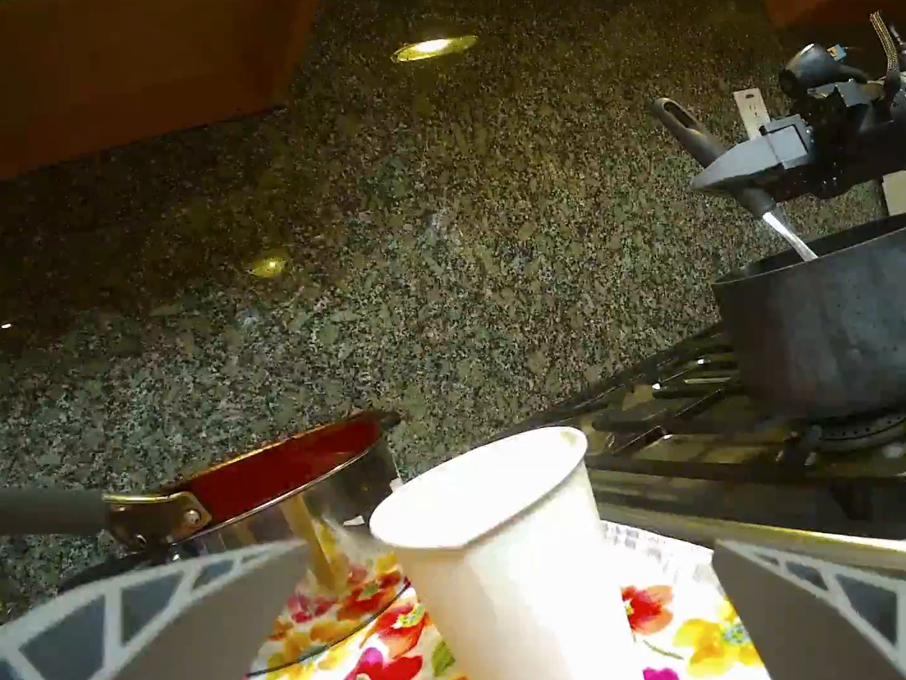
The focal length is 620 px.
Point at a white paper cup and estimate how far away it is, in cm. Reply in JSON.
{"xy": [522, 593], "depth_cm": 18.9}
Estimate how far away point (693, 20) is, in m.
0.965
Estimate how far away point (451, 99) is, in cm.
75.7
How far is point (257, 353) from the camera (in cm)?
63.8
